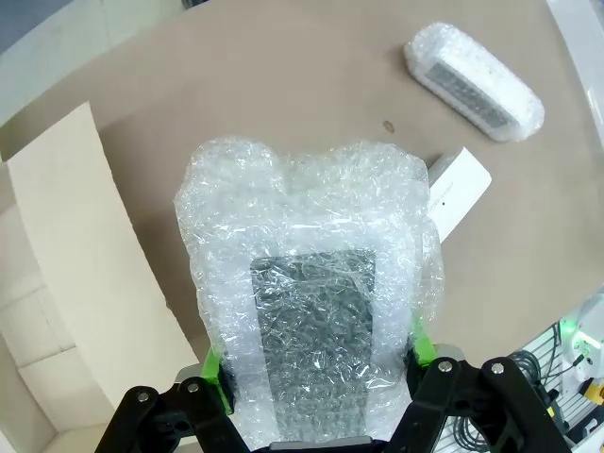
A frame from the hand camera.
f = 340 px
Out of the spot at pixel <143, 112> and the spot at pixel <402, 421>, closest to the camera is the spot at pixel <402, 421>.
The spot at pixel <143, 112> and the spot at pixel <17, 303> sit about 33.5 cm from each other.
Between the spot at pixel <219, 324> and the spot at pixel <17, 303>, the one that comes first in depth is the spot at pixel <219, 324>.
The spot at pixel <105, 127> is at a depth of 35.7 cm.
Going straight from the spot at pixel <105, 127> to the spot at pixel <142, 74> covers 8.0 cm.
